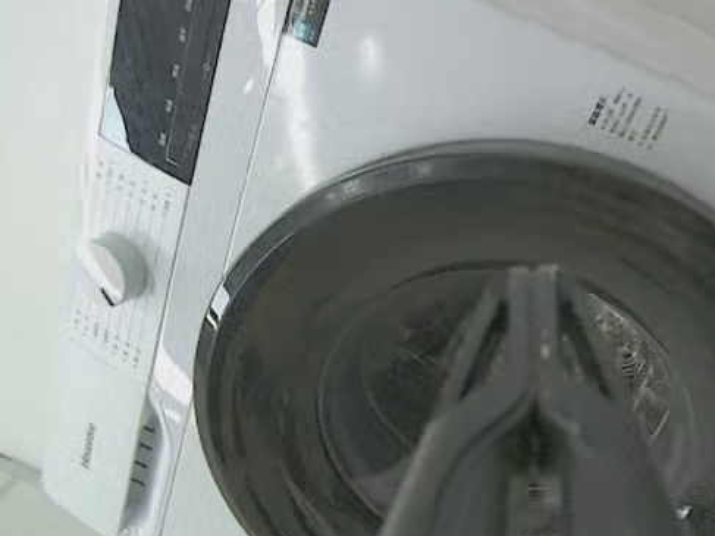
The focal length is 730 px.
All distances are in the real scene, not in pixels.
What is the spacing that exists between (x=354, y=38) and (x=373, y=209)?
11.0cm

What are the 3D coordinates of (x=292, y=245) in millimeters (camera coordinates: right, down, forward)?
(-41, -15, 502)

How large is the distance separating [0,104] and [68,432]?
0.766m

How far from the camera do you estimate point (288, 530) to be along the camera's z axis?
2.171ft

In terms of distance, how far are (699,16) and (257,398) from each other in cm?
77.5

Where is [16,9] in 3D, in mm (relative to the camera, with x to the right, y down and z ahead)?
(-504, -391, 1215)

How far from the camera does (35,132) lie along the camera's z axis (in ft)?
4.294

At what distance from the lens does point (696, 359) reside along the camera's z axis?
0.480m

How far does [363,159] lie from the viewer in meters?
0.508

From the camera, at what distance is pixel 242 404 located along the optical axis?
1.972 feet

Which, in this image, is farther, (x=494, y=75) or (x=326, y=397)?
(x=326, y=397)

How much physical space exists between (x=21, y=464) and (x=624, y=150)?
1.574 meters

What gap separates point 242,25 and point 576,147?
23.1 centimetres

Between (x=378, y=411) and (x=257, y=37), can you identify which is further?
(x=378, y=411)

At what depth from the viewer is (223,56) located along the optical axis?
1.685ft

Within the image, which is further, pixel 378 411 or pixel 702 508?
pixel 378 411

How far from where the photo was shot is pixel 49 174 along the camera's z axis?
1337 mm

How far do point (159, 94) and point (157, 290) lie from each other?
159 millimetres

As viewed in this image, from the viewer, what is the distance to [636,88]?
1.407 feet

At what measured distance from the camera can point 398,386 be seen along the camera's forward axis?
0.629m

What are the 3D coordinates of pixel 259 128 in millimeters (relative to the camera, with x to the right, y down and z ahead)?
(-66, -96, 526)
